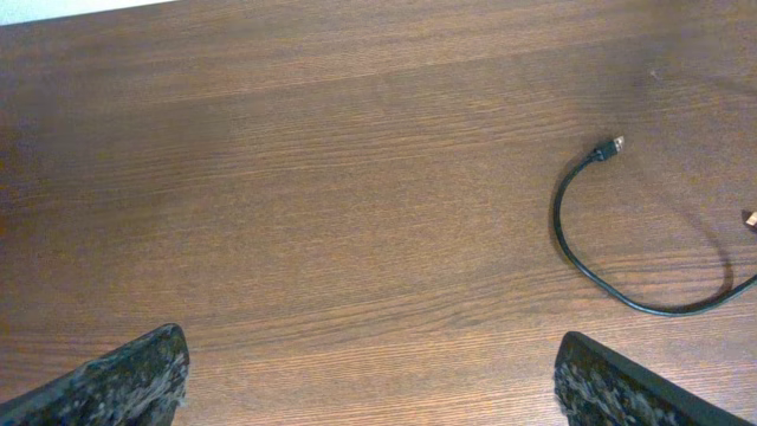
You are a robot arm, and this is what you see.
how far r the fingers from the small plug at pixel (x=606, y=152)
approx. 0.371 m
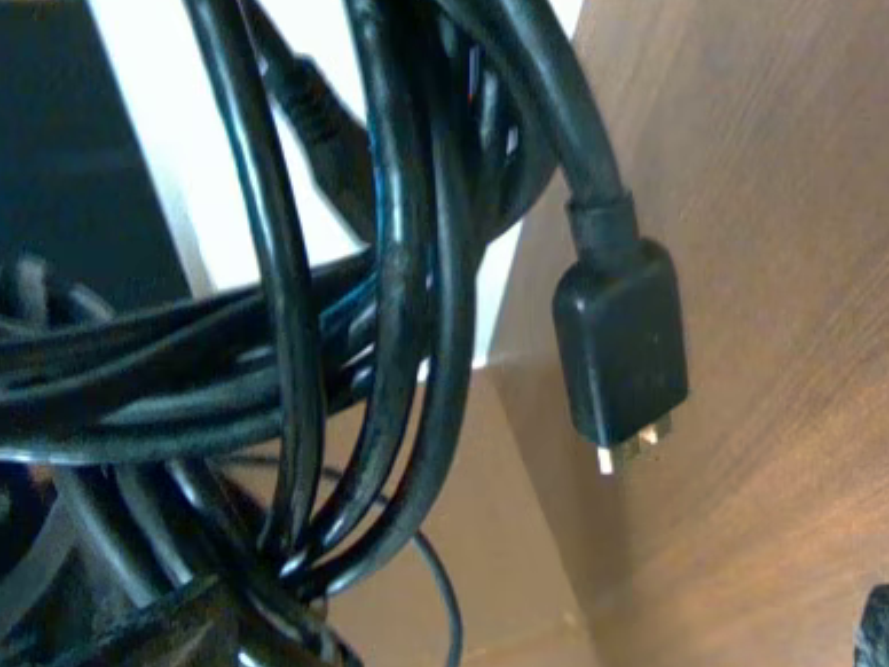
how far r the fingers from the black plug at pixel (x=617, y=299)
approx. 0.047 m
